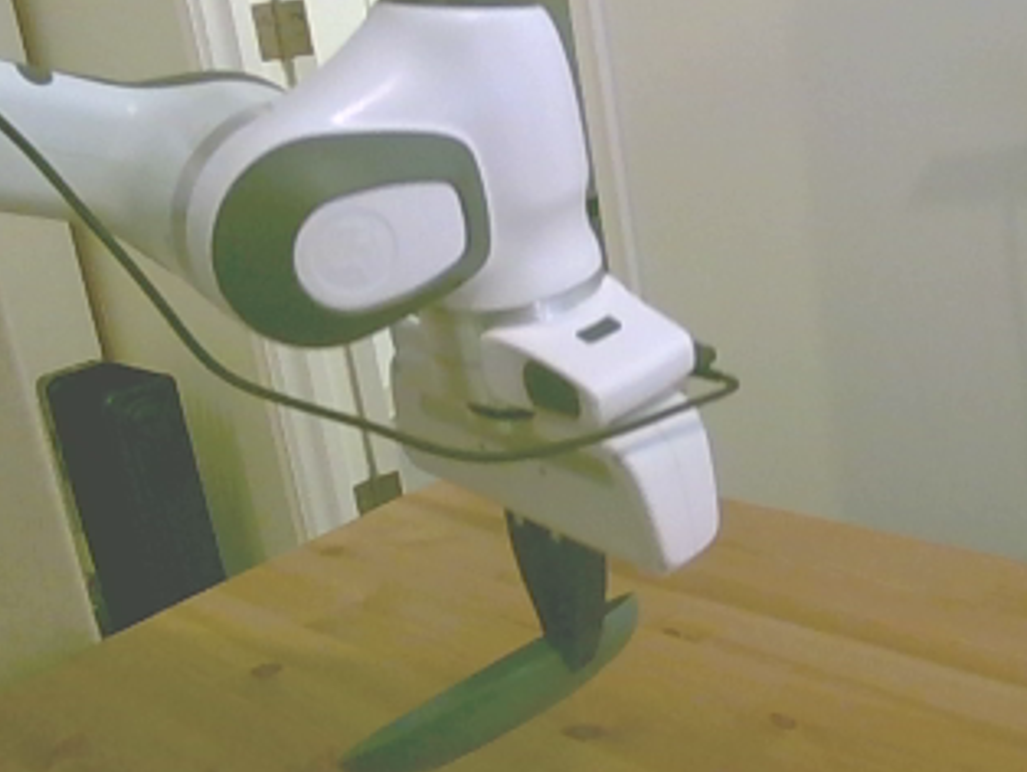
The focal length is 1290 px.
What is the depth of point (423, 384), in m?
0.652
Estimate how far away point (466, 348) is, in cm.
56.7
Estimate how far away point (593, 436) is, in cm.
55.4
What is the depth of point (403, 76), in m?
0.508
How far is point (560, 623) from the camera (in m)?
0.662
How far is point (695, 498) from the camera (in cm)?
56.9
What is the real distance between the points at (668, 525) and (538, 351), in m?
0.094
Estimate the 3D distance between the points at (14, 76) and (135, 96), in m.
0.052
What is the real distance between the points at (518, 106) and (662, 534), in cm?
19.3
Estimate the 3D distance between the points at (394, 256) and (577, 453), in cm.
14.0
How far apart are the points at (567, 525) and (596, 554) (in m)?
0.041
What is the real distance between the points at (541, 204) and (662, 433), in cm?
11.2
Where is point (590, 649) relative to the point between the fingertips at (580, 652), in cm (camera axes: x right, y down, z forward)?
0.6, -0.5, -1.1
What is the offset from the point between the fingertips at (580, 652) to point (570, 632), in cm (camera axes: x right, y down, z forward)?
-0.3, -1.6, -2.3
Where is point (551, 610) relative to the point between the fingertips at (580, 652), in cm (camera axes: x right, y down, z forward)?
-1.4, -2.7, -1.8
